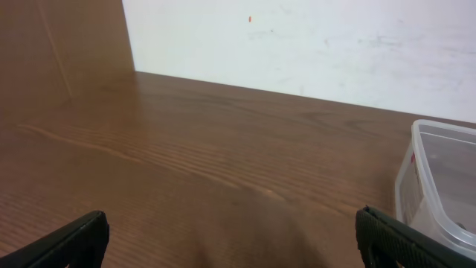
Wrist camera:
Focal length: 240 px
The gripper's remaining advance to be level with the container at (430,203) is 0.092 metres.
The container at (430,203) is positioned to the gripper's right.
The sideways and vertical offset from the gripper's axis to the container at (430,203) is 0.168 metres right and 0.075 metres down.
